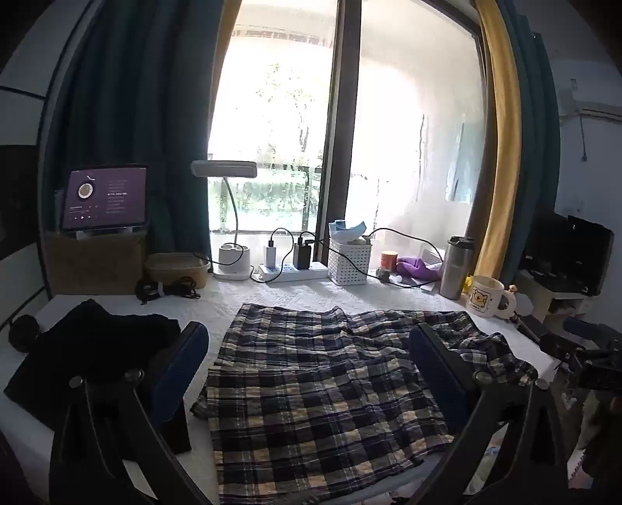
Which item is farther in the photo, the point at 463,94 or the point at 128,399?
the point at 463,94

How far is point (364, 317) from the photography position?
0.461m

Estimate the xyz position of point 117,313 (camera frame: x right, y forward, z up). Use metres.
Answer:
(-0.377, 0.350, -0.109)

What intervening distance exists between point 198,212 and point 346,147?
0.459 meters

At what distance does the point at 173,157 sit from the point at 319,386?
57.1cm

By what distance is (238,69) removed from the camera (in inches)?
20.77

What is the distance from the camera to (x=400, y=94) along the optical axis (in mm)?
651

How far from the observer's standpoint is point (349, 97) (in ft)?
1.995

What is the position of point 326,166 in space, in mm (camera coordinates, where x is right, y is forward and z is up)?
(53, 690, 279)

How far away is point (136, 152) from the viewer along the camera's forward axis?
44.7 centimetres

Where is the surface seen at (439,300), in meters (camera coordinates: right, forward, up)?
(0.347, 0.565, -0.114)

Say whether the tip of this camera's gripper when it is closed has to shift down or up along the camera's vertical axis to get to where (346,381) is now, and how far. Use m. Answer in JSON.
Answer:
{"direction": "down", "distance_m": 0.122}

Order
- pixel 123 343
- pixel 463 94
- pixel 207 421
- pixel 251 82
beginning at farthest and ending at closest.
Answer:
pixel 463 94, pixel 251 82, pixel 123 343, pixel 207 421

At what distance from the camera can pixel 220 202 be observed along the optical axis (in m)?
0.638

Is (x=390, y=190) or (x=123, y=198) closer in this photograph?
(x=123, y=198)

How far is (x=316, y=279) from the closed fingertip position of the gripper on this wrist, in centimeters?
53.4

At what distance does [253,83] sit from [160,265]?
56.9 cm

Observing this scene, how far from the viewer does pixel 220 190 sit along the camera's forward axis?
629mm

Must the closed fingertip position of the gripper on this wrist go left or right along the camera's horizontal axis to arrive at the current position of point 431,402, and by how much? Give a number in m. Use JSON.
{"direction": "right", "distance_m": 0.152}

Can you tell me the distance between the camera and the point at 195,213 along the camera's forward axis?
54.5 centimetres

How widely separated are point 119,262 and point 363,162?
2.383 ft

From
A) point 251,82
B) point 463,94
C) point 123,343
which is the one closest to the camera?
point 123,343

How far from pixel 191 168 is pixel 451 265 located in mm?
676

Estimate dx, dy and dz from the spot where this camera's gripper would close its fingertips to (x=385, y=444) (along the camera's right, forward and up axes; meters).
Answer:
(0.082, 0.059, -0.166)

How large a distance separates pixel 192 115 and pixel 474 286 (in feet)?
2.607

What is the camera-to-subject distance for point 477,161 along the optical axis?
76.0cm

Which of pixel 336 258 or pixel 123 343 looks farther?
pixel 336 258
